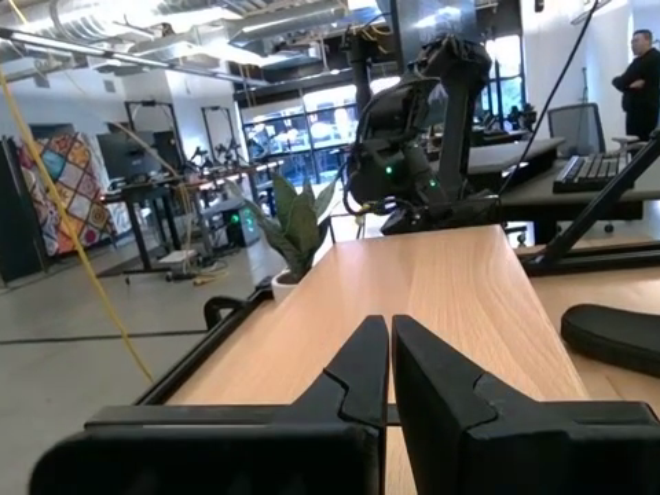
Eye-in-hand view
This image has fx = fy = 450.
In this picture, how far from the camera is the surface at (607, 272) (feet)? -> 2.2 feet
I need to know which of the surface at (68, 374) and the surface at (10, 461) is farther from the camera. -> The surface at (68, 374)
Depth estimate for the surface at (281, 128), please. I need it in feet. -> 16.7 feet
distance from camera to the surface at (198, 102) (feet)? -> 17.6 feet
